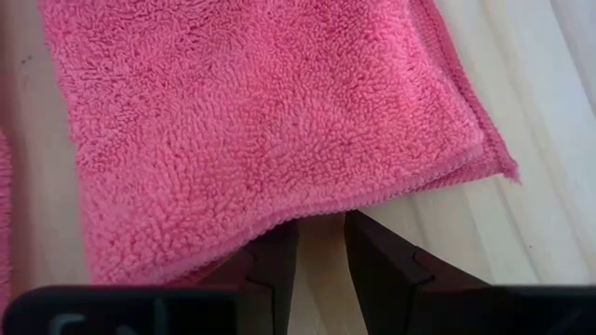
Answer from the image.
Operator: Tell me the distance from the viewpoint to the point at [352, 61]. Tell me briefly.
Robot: Close to 122 mm.
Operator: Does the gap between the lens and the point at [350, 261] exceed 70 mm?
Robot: yes
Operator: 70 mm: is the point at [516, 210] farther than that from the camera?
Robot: yes
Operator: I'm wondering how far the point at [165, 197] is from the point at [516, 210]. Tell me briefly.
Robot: Close to 135 mm.
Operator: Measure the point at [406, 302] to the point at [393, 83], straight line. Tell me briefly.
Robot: Roughly 88 mm in a straight line.
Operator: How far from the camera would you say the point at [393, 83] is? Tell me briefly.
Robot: 121 mm or so.
